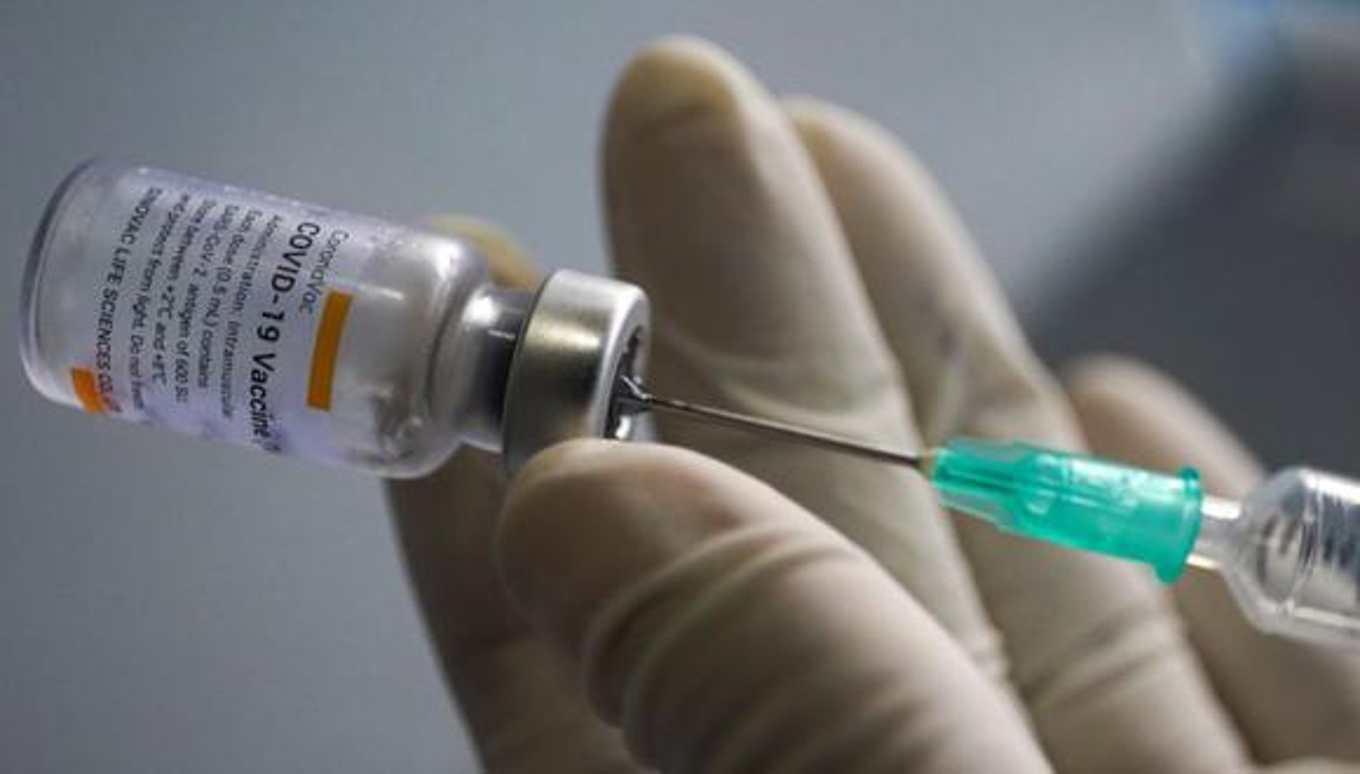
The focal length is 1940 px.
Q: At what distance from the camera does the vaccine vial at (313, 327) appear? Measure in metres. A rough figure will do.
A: around 0.11 m
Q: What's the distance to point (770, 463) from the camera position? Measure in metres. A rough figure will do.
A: around 0.14 m
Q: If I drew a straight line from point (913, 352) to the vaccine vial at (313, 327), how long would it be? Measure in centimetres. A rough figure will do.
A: around 6 cm
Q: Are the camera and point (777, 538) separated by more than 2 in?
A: yep
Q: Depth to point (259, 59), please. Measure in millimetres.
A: around 130 mm
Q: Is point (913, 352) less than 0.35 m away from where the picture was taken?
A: yep
